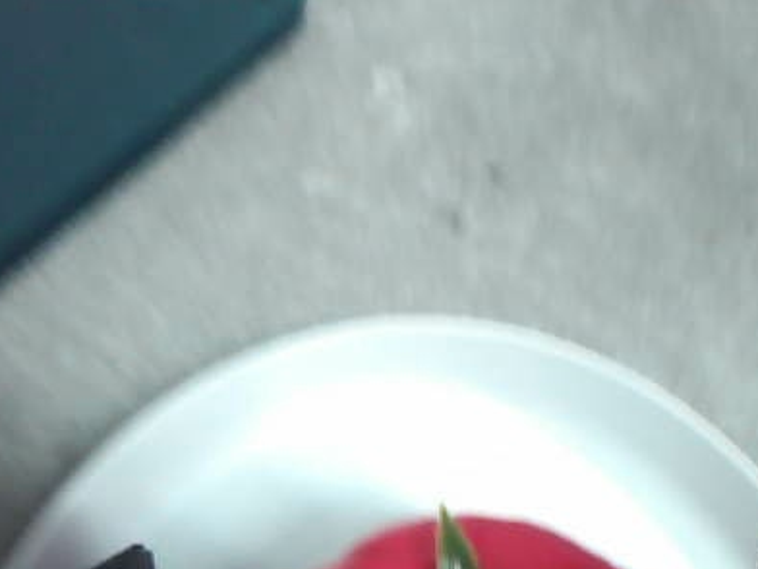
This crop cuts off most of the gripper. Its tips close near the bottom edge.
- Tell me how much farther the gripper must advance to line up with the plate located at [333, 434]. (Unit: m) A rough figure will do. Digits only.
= 0.08
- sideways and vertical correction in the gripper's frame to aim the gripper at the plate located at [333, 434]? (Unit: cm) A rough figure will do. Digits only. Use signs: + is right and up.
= (-3, -2)
